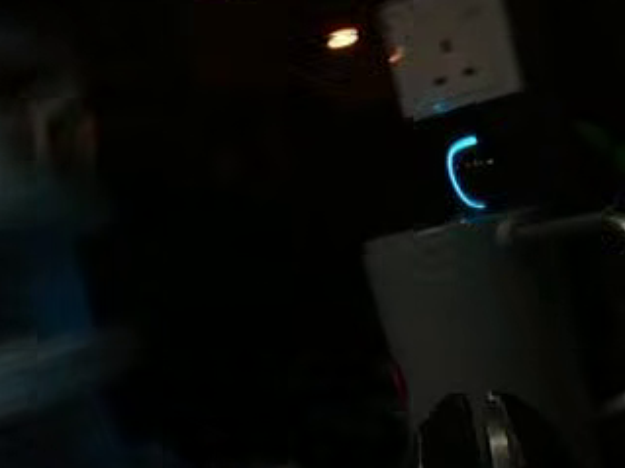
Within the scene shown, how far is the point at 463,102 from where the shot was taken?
56.8 cm

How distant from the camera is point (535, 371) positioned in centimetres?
42.9

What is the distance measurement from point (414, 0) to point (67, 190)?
0.899ft

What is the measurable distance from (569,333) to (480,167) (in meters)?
0.168

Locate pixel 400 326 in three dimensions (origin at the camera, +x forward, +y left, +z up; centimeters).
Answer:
(45.8, -5.3, -5.4)

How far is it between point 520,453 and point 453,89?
1.695ft

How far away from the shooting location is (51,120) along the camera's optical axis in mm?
553

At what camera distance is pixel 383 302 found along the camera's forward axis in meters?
0.470

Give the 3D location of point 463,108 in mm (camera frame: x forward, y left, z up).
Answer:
(569, -110, 91)

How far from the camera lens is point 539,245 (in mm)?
426

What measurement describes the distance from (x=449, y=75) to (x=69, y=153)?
0.879 feet

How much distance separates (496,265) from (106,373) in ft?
0.823

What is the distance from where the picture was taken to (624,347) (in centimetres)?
47.0

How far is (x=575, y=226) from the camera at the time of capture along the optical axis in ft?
1.290

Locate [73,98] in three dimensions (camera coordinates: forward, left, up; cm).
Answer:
(55.3, 15.5, 8.8)

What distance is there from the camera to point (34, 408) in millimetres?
504

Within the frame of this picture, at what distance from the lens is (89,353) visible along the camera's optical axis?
494 mm
